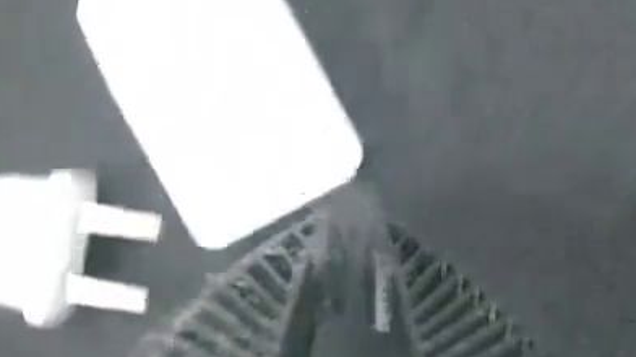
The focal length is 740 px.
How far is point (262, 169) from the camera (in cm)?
13.6
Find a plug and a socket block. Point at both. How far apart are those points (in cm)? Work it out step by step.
Plug: at (13, 239), depth ≈ 12.8 cm
Socket block: at (223, 80), depth ≈ 13.6 cm
Difference across the image ≈ 4.4 cm
Depth difference = 13.6 - 12.8 = 0.8 cm
Straight-line distance = sqrt(difference across the image^2 + depth difference^2) = sqrt(4.4^2 + 0.8^2) = 4.5 cm
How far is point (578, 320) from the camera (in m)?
0.14
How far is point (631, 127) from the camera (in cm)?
14.4
